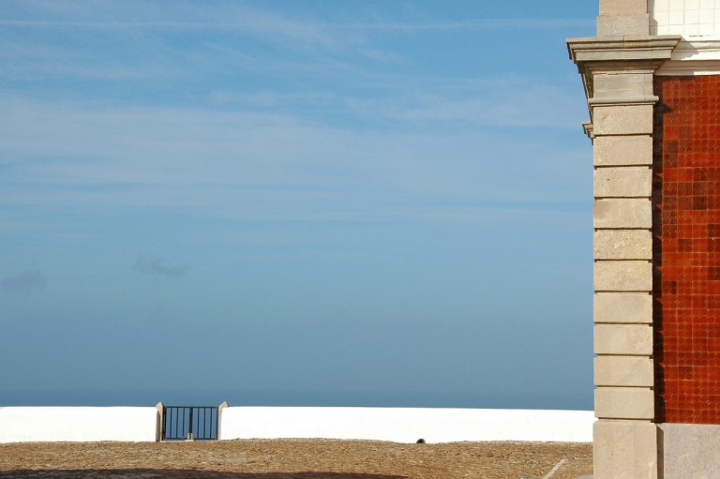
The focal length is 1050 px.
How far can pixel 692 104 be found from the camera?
1502cm

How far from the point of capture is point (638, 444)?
48.2 feet

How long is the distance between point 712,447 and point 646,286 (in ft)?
7.91

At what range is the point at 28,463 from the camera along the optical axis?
69.9ft

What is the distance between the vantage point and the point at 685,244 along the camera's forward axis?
14875 millimetres

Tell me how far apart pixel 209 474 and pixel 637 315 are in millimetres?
8591

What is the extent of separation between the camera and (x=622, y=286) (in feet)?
48.7

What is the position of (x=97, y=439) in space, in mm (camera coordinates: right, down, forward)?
(-6702, 5107, 26969)

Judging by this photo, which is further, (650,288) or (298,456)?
(298,456)

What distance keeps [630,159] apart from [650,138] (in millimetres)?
414

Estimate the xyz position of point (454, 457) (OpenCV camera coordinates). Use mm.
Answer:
(2006, 4651, 22453)

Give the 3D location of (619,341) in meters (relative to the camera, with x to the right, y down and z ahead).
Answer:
(3.65, 1.44, 14.84)

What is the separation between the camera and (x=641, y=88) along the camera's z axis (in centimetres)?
1504

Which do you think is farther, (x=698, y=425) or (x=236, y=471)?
(x=236, y=471)

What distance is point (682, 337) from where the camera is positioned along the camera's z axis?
14805 mm

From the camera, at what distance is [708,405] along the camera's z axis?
14.7 meters

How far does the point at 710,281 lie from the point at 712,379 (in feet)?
4.46

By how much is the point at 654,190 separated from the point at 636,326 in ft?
6.40

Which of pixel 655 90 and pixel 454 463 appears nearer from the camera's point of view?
pixel 655 90

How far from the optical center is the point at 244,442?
25.4m

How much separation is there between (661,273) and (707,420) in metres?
2.14
